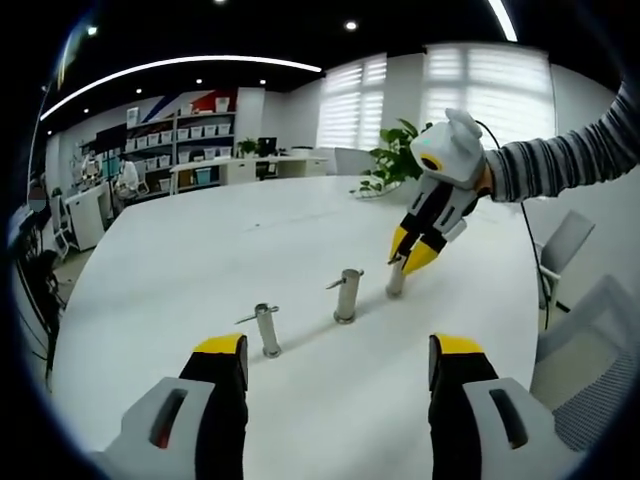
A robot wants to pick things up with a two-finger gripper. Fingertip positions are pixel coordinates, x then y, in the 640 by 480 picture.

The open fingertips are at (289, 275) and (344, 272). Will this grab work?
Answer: No

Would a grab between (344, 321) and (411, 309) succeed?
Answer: No

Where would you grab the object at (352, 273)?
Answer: [[333, 293], [363, 299]]

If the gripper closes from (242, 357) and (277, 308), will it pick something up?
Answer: Yes

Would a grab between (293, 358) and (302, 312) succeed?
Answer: No

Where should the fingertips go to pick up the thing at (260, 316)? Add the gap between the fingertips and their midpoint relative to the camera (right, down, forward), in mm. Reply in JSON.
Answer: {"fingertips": [[225, 347], [298, 317]], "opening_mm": 76, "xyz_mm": [-64, 79, 172]}

